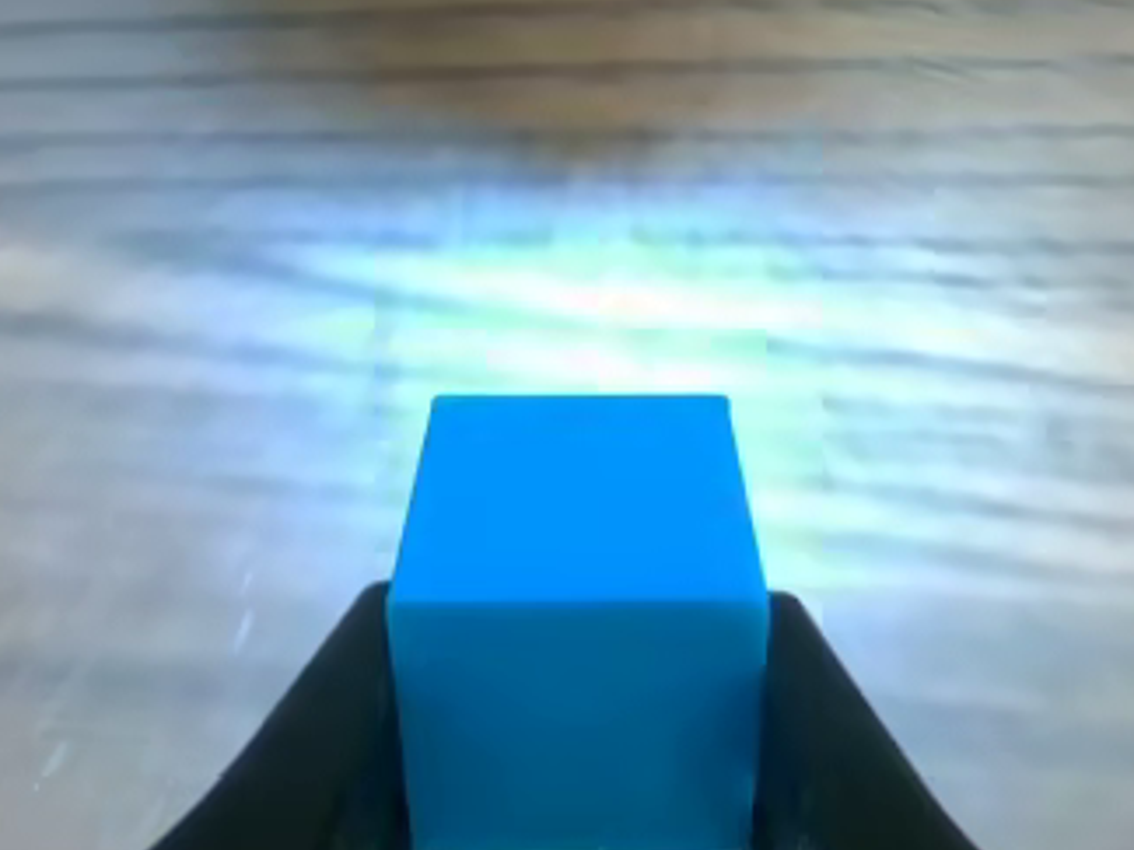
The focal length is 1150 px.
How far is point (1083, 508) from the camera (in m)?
0.174
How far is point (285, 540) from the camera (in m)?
0.176
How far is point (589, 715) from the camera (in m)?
0.081
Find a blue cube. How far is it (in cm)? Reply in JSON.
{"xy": [579, 596], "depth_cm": 7.8}
